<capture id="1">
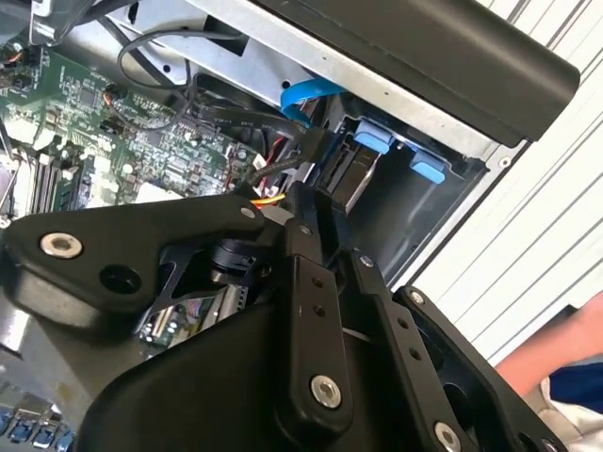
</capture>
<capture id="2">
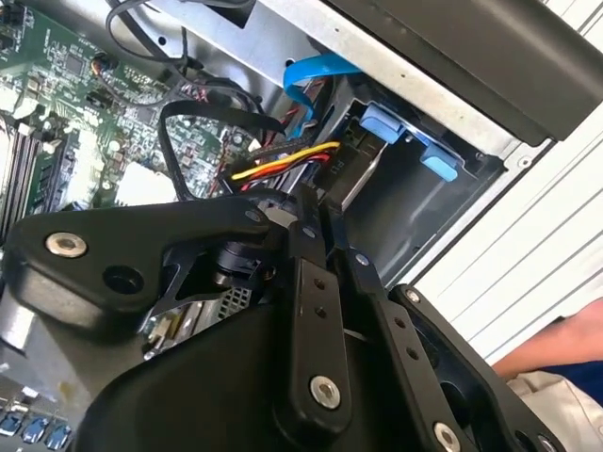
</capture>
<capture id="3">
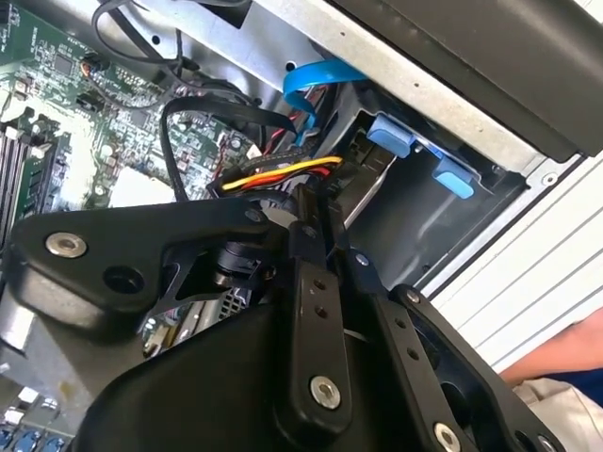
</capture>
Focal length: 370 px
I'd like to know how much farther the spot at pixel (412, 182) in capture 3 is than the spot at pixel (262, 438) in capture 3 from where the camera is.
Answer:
Approximately 0.162 m.
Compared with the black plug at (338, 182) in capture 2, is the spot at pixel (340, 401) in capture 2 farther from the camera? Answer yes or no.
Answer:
No.
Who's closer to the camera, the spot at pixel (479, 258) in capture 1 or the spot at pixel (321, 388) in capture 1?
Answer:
The spot at pixel (321, 388) in capture 1.
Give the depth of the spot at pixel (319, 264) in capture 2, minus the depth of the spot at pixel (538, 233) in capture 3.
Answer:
-0.225 m.
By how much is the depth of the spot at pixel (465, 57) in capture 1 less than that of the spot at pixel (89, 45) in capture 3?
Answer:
0.123 m.
